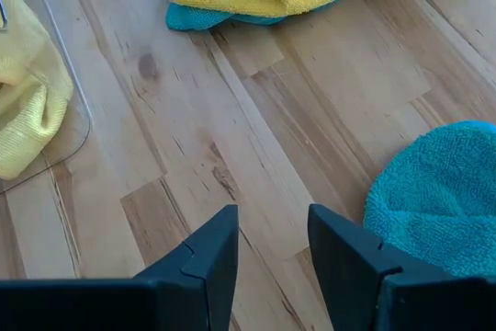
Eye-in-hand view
A card covers exactly one half of the image, right or left. Which half must it be if the part of the yellow towel at x=9, y=104 is showing?

Right.

Would the yellow towel at x=9, y=104 get closer to the centre if the camera's view shifted right?

No.

